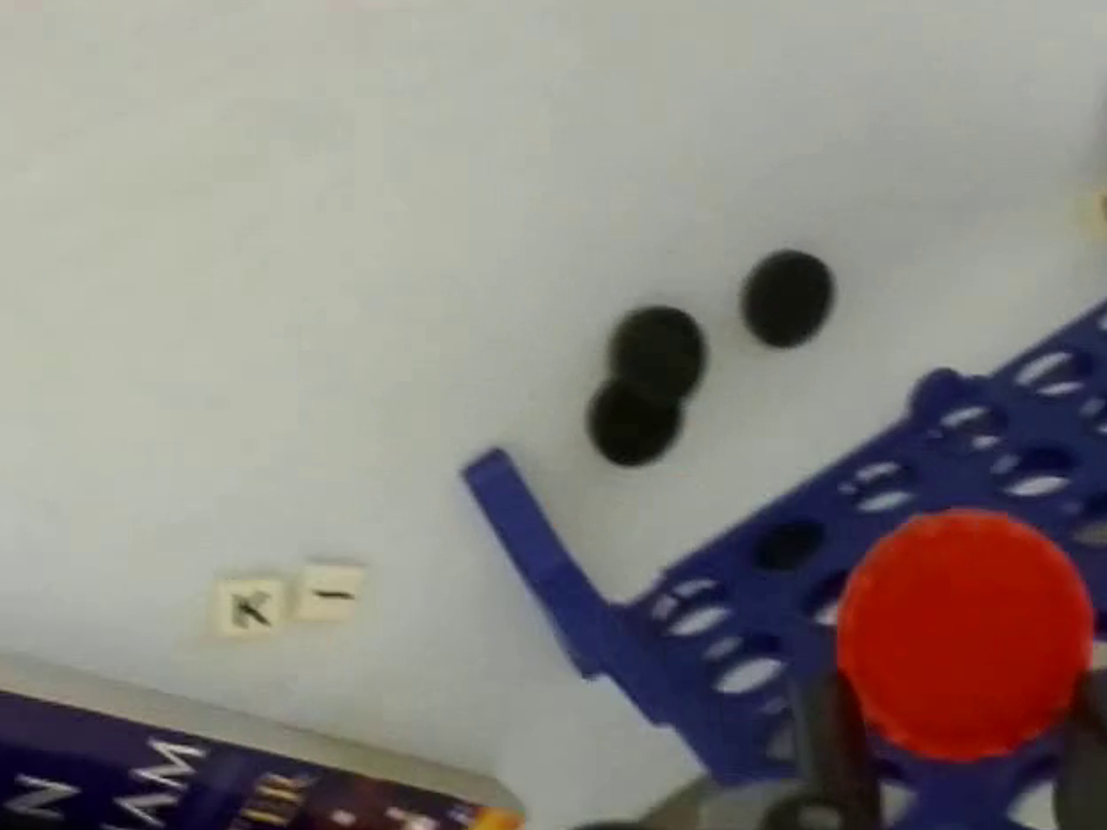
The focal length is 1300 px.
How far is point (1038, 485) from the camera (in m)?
0.409
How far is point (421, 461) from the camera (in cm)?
39.0
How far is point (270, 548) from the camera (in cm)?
38.1
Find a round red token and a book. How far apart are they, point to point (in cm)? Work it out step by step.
Round red token: at (964, 635), depth ≈ 16.6 cm
Book: at (50, 756), depth ≈ 36.1 cm
Gap across the image ≈ 22.2 cm
Depth gap = 36.1 - 16.6 = 19.5 cm
Distance = √(gap across the image² + depth gap²) = √(22.2² + 19.5²) = 29.5 cm
